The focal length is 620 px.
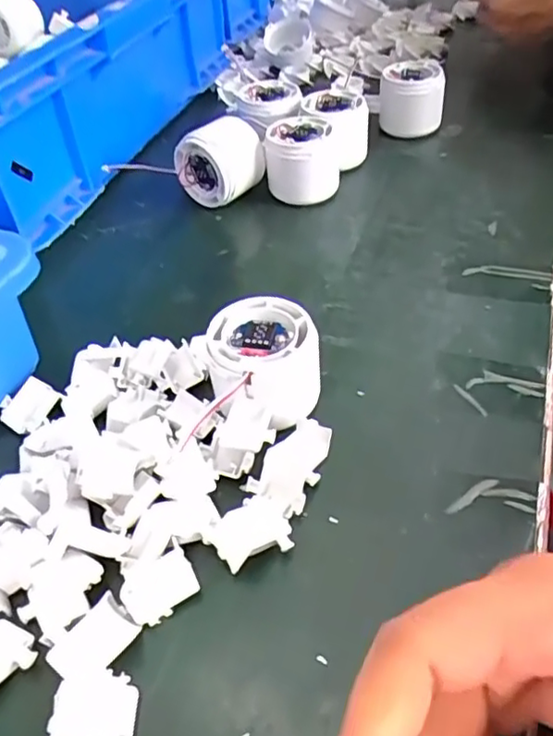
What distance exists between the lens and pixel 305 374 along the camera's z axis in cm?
31.6

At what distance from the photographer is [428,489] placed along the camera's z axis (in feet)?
0.984

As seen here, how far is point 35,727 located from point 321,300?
0.277m

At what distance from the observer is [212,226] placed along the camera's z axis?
0.489 meters

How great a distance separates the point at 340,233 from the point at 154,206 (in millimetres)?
156

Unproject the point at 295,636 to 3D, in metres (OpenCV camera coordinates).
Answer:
(0.008, 0.111, 0.257)

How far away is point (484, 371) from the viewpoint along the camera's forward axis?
35.1 centimetres

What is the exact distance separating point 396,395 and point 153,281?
194mm

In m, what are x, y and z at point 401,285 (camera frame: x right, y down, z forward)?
(0.084, -0.056, 0.412)

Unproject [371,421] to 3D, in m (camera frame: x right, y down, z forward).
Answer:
(0.052, 0.029, 0.337)

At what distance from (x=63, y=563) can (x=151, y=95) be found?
0.476 metres

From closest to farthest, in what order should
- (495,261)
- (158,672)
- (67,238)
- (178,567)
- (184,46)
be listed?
(158,672) → (178,567) → (495,261) → (67,238) → (184,46)

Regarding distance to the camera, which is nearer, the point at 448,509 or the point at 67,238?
the point at 448,509

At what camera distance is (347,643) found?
0.253m

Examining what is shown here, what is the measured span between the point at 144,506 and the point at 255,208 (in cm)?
29.3

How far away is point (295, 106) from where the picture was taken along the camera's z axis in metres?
0.525

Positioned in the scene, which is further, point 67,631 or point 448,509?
point 448,509

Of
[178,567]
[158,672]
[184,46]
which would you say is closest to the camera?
[158,672]

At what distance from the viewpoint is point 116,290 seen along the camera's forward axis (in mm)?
453

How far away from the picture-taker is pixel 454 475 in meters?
0.303

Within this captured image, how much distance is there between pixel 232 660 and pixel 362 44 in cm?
67.6

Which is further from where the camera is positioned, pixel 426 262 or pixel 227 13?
pixel 227 13

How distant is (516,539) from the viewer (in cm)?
27.6
